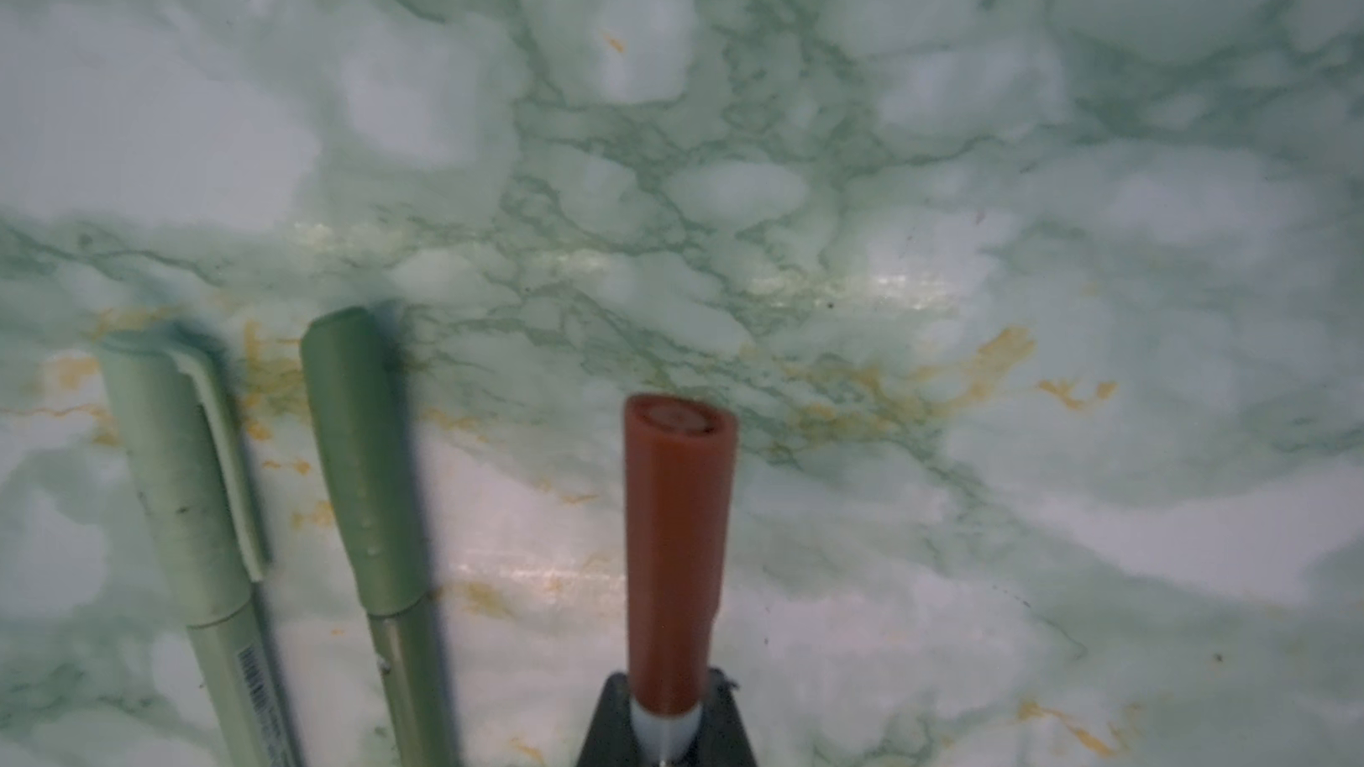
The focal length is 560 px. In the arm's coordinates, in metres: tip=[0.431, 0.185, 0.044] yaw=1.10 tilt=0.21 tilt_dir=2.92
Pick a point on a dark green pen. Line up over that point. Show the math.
Dark green pen: at (349, 397)
Where the gripper would land: (656, 588)
Error right in the image ≈ -0.054 m
Error up in the image ≈ 0.044 m
Image right, in the arm's axes = (cos(yaw), sin(yaw)) = (cos(1.10), sin(1.10)) = (0.454, 0.891)
Image up, in the arm's axes = (-sin(yaw), cos(yaw)) = (-0.891, 0.454)
Move = error right * image right + error up * image up = -0.054 * (0.454, 0.891) + 0.044 * (-0.891, 0.454) = (-0.064, -0.028) m
Goal = tip + move = (0.431, 0.185) + (-0.064, -0.028) = (0.367, 0.157) m
Distance to move = sqrt((-0.064)^2 + (-0.028)^2) = 0.070 m
Already lined up (within 0.02 m)? 0.070 >= 0.02, so no
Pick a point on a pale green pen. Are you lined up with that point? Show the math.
Pale green pen: at (170, 404)
Where the gripper would land: (656, 588)
Error right in the image ≈ -0.092 m
Error up in the image ≈ 0.042 m
Image right, in the arm's axes = (cos(yaw), sin(yaw)) = (cos(1.10), sin(1.10)) = (0.454, 0.891)
Image up, in the arm's axes = (-sin(yaw), cos(yaw)) = (-0.891, 0.454)
Move = error right * image right + error up * image up = -0.092 * (0.454, 0.891) + 0.042 * (-0.891, 0.454) = (-0.079, -0.063) m
Goal = tip + move = (0.431, 0.185) + (-0.079, -0.063) = (0.352, 0.122) m
Distance to move = sqrt((-0.079)^2 + (-0.063)^2) = 0.101 m
Lined up (within 0.02 m)? 0.101 >= 0.02, so no
